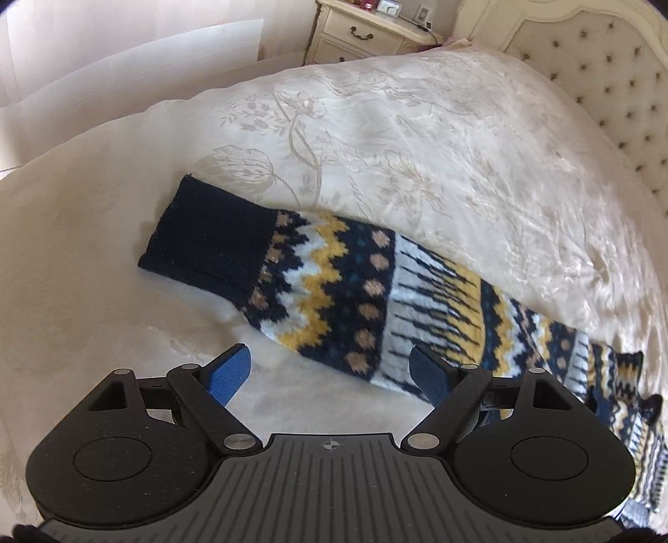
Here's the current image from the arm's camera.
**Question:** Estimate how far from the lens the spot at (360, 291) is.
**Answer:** 18.4 centimetres.

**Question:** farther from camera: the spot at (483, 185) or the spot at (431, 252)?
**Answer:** The spot at (483, 185).

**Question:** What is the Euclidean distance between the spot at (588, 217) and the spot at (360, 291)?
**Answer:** 58.6 centimetres.

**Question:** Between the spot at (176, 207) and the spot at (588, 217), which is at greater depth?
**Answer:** The spot at (588, 217).

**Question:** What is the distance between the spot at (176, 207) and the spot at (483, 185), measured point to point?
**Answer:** 32.3 centimetres.

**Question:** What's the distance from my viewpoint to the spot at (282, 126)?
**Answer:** 22.6 centimetres.

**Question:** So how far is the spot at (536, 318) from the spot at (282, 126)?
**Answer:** 28.3 centimetres.

